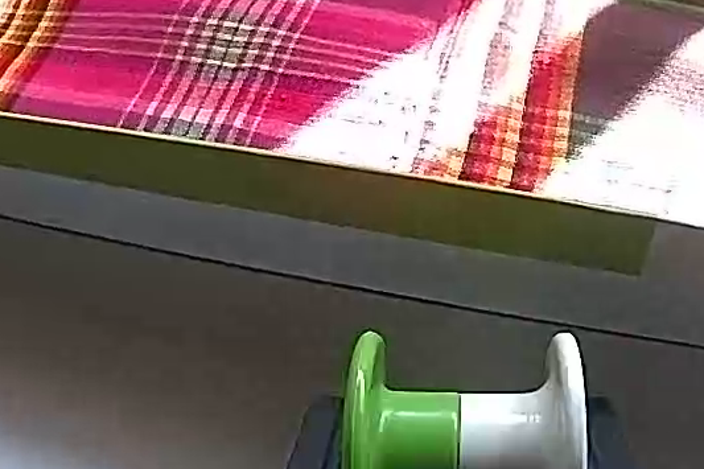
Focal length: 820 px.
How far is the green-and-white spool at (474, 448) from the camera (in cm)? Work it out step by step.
True size ~ 3.0 cm
Edges: (342, 445), (585, 451)
Size in pixels = sqrt((585 - 342)**2 + (451 - 445)**2) = 243 px
Depth = focal length * true size / size in pixels = 820 * 3.0 / 243 = 10.1 cm
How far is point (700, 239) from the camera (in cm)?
11.3
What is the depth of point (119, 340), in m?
0.140
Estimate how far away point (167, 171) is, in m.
0.128
